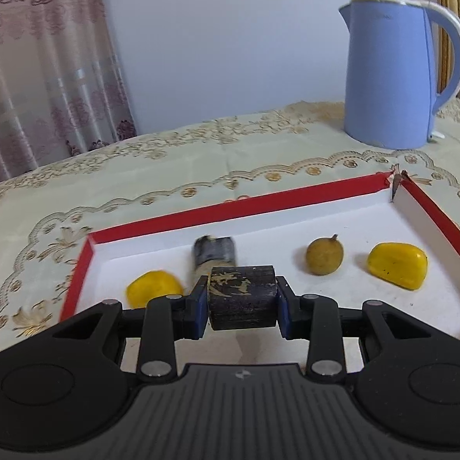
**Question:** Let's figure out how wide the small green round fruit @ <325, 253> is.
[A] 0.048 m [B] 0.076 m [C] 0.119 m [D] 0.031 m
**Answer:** [D]

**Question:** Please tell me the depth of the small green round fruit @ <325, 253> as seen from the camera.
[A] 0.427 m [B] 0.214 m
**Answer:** [B]

